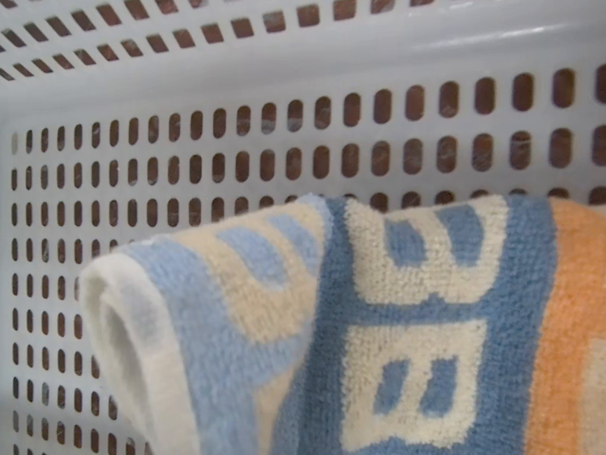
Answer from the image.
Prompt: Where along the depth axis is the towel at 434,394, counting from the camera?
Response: That's 10.5 centimeters.

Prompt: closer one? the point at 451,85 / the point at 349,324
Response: Looks like the point at 349,324.

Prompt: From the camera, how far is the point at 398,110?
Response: 13.4 centimeters from the camera.

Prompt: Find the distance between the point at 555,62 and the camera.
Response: It's about 13.0 centimeters away.

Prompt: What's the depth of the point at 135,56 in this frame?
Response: Somewhere near 13.2 centimeters.

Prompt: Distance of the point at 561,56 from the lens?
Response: Estimated at 13.0 centimeters.

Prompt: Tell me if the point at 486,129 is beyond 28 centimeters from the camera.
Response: No

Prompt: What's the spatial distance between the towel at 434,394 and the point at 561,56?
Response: I'd say 9.6 centimeters.

